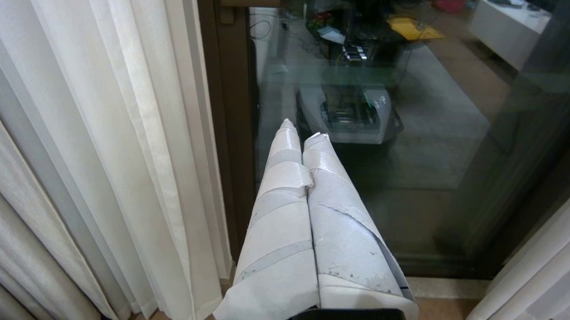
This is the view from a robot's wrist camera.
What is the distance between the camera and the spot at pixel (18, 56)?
475 millimetres.

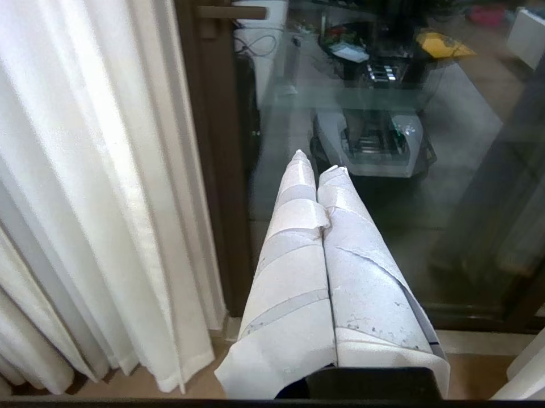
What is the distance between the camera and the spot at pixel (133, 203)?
639 millimetres.

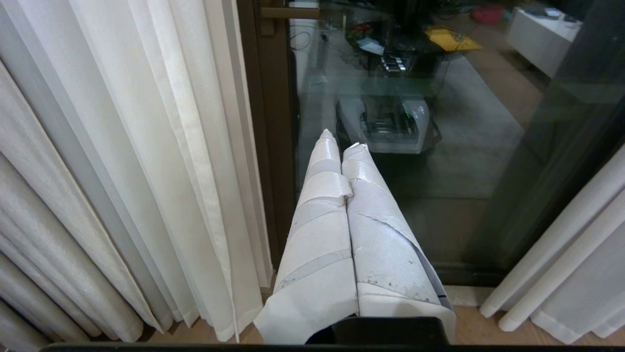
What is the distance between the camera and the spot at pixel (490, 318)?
1168 millimetres.

